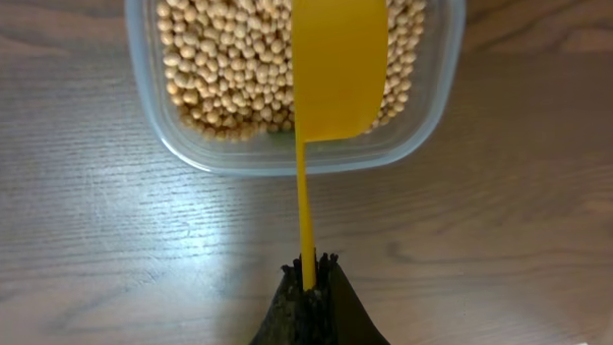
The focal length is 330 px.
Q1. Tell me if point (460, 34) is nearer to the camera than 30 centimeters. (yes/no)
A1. Yes

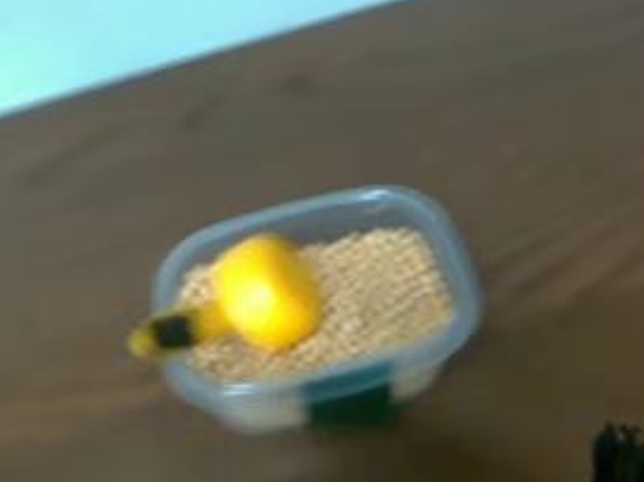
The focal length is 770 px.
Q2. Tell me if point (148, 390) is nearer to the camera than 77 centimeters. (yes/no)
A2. Yes

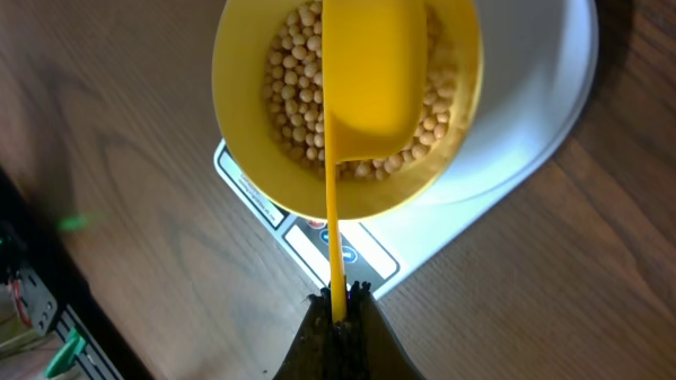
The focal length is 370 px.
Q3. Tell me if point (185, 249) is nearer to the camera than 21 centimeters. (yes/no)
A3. No

